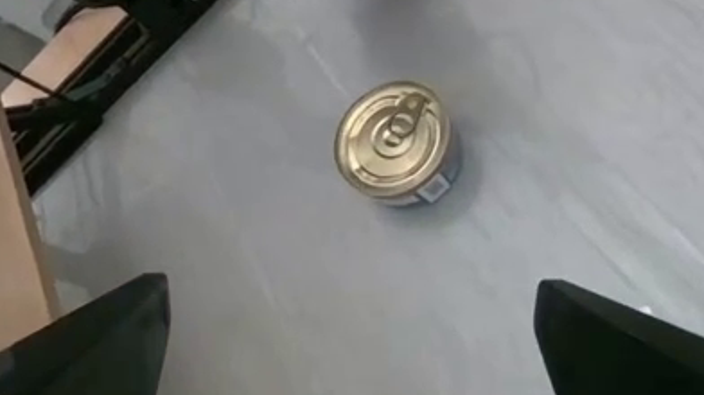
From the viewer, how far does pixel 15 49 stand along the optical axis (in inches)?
91.33

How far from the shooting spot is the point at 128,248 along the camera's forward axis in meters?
0.554

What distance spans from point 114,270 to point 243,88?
0.716 ft

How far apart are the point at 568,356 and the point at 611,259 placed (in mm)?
293

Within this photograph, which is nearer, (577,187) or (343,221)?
(577,187)

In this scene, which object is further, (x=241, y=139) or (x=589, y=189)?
(x=241, y=139)

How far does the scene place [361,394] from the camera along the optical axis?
40.7 centimetres

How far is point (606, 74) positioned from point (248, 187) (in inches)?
11.46

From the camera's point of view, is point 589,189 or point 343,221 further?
point 343,221

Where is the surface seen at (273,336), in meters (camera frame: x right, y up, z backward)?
(-0.062, -0.109, -0.452)

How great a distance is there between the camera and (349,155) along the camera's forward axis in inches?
16.49

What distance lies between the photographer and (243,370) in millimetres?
454

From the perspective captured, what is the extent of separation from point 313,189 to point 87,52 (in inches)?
14.99

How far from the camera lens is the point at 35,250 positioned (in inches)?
15.22

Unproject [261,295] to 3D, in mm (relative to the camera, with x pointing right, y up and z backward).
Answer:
(-75, -80, -469)

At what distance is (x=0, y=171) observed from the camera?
0.432m

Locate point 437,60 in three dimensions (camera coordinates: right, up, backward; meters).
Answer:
(0.066, 0.108, -0.464)

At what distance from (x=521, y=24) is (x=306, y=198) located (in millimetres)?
211

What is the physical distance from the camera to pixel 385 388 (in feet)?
1.313

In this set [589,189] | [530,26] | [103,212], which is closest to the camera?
[589,189]

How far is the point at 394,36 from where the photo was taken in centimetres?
49.0

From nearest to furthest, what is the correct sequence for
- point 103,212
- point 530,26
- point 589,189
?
1. point 589,189
2. point 530,26
3. point 103,212

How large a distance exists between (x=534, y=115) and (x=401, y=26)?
14.3cm
